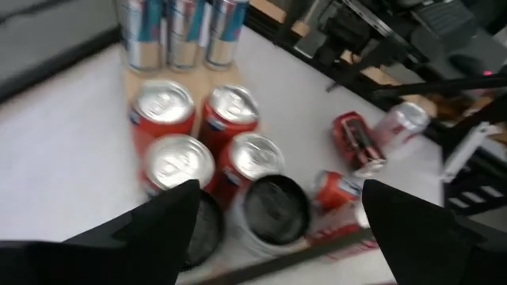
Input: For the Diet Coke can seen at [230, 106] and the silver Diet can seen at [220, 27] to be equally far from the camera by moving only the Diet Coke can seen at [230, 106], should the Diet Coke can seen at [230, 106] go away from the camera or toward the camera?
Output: Away from the camera
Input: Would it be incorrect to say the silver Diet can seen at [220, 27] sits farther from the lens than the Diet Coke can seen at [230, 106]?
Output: No
